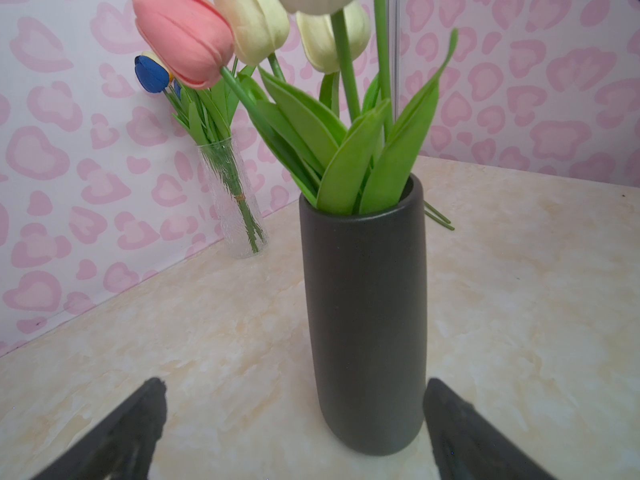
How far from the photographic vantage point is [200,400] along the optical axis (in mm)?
289

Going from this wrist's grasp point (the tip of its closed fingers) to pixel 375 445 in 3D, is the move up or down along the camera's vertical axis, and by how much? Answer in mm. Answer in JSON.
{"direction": "down", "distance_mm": 101}

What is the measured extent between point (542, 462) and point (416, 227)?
0.22 m

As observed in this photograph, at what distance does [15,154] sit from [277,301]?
43.5 cm

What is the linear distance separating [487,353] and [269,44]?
32.7 centimetres

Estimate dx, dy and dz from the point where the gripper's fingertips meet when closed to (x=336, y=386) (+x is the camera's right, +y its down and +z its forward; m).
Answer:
(0.022, 0.048, 0.104)

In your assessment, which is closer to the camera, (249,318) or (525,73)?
(249,318)

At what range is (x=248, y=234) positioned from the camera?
0.48m

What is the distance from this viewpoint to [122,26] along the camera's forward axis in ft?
1.26

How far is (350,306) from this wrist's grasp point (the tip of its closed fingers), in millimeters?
70

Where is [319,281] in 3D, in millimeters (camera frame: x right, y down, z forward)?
(-1, 23, 159)

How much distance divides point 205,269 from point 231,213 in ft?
0.37

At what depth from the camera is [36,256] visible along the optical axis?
0.39m

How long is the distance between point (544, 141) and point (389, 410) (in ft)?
2.17

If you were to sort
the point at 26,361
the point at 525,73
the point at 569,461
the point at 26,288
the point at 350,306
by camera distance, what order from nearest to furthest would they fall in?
the point at 350,306 → the point at 569,461 → the point at 26,361 → the point at 26,288 → the point at 525,73

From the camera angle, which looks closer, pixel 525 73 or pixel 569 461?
pixel 569 461

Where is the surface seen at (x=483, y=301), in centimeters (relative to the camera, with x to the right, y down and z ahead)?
(19.7, 7.0, 35.4)

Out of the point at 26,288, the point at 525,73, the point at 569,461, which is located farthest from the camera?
the point at 525,73

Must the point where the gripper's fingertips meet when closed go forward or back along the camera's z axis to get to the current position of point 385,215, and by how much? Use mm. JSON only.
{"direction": "forward", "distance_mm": 38}

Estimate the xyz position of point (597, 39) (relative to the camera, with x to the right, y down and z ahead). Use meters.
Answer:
(0.462, -0.316, 0.508)

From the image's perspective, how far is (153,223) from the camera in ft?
1.62

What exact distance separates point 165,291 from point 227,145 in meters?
0.26

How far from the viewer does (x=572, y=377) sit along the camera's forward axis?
0.27 meters

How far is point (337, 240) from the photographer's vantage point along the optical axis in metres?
0.14

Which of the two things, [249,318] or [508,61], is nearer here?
[249,318]

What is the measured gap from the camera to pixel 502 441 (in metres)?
0.07

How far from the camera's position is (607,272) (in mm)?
367
